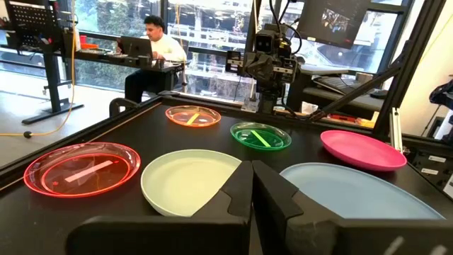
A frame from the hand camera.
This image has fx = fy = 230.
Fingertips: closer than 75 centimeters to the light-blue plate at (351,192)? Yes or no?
Yes
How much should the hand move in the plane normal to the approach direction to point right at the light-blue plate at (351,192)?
21.8 centimeters to the right; 19.8 centimeters down
